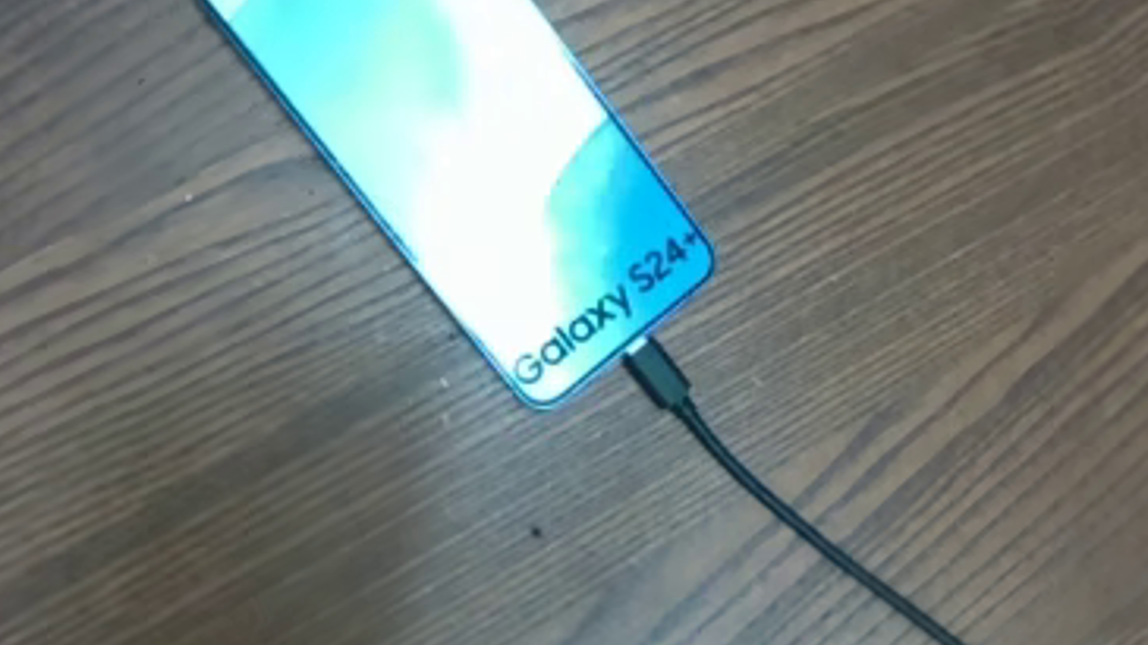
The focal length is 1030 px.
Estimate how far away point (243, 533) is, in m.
0.29
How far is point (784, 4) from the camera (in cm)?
32.9
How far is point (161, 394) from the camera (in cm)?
28.8
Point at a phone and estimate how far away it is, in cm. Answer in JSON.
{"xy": [369, 1], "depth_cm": 28.9}
